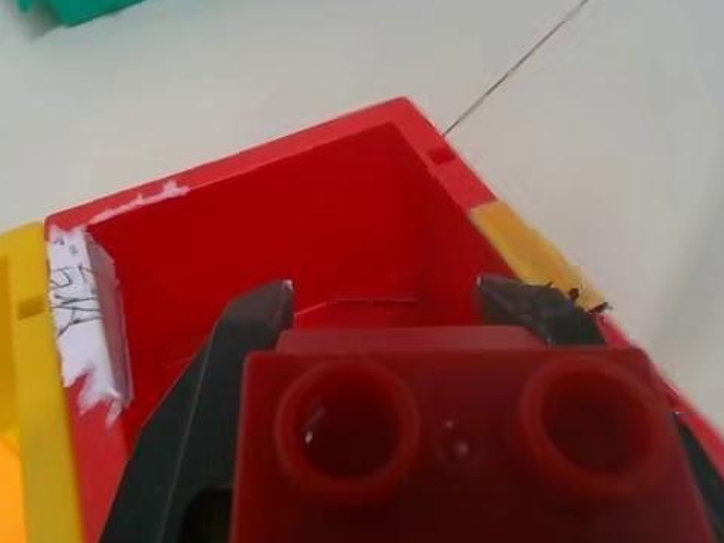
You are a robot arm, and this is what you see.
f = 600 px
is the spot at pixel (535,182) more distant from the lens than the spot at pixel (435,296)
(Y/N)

Y

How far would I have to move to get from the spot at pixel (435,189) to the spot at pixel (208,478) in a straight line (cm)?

12.3 centimetres

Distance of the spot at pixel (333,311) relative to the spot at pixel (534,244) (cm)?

8.7 centimetres

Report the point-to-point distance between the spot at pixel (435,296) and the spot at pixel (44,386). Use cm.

11.8 centimetres

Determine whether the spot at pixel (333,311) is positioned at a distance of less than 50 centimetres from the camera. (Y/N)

Y

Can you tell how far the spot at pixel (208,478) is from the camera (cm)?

6.2 centimetres

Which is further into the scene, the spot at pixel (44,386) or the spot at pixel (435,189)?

the spot at pixel (435,189)

